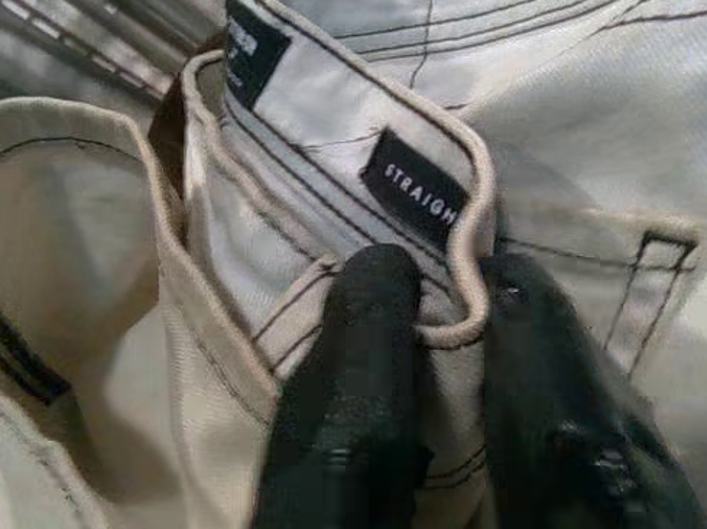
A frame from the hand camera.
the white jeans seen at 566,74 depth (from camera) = 0.099 meters
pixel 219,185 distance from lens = 0.122 meters
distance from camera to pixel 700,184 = 0.088 meters
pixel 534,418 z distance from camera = 0.064 meters
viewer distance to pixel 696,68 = 0.083 meters
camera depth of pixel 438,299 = 0.094 meters
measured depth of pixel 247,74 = 0.127 meters
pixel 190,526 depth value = 0.114 meters
